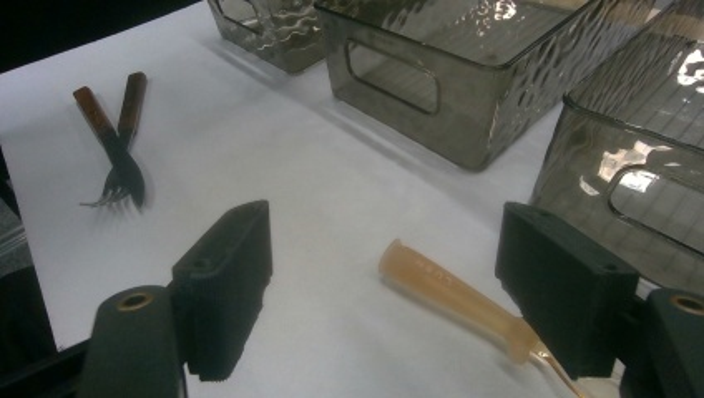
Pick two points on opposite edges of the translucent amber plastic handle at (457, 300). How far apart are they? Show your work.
Real size ≈ 7.8 cm
Opposite edges: (386, 254), (532, 349)
Size in pixels = √((532 − 386)² + (349 − 254)²) = 174 px
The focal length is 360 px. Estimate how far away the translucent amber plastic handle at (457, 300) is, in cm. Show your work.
Depth = focal length × real size ÷ size in pixels = 360 × 7.8 ÷ 174 = 16.1 cm
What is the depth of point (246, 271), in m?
0.078
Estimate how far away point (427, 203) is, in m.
0.226
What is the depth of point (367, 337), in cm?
17.6
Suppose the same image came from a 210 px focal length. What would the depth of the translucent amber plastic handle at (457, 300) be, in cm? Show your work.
Depth = focal length × real size ÷ size in pixels = 210 × 7.8 ÷ 174 = 9.4 cm
